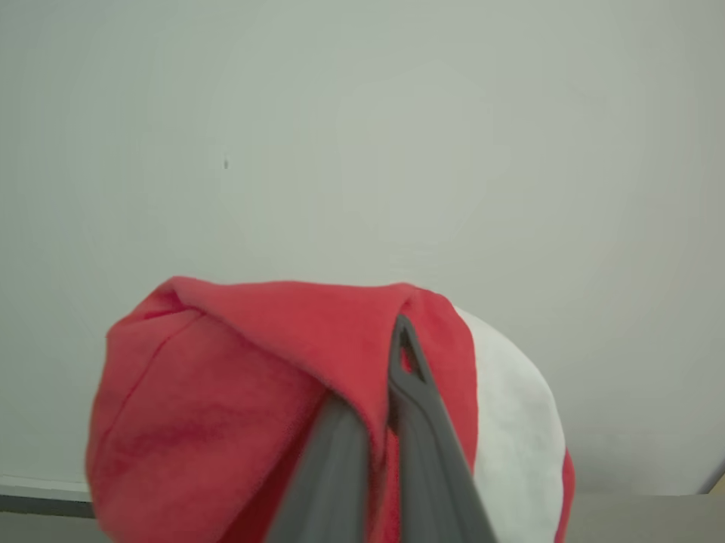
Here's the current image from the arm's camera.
Need depth of the surface at (505, 182) from the camera.
about 490 mm
Need depth of the surface at (260, 30) from the camera.
about 397 mm
Need depth of the surface at (131, 33) from the camera.
about 380 mm
Need depth of the surface at (145, 147) from the camera.
about 412 mm
Need depth of the surface at (421, 208) from the camera.
about 482 mm
Need depth of the surface at (23, 453) from the camera.
about 500 mm
Find the depth of the surface at (491, 289).
about 537 mm
